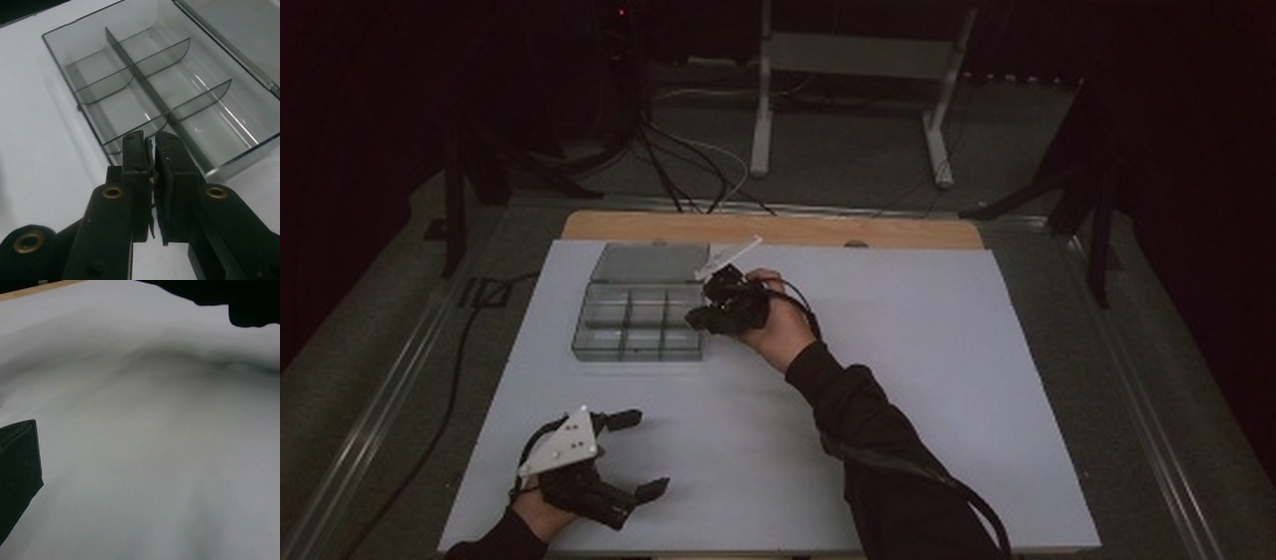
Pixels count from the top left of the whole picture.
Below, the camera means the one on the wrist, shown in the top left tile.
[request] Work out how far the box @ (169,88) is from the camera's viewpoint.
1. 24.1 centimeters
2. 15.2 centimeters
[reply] 1. 24.1 centimeters
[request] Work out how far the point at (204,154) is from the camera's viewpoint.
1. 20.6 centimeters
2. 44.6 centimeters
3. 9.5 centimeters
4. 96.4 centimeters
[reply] 1. 20.6 centimeters
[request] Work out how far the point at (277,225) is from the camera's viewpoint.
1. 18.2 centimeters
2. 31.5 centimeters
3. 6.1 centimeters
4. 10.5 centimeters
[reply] 1. 18.2 centimeters
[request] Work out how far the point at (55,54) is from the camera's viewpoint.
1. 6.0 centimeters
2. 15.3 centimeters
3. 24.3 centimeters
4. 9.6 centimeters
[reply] 3. 24.3 centimeters
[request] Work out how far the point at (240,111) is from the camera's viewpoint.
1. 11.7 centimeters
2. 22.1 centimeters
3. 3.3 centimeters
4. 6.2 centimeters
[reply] 2. 22.1 centimeters
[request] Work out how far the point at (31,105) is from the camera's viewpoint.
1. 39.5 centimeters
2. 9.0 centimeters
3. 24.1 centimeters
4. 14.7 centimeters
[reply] 3. 24.1 centimeters
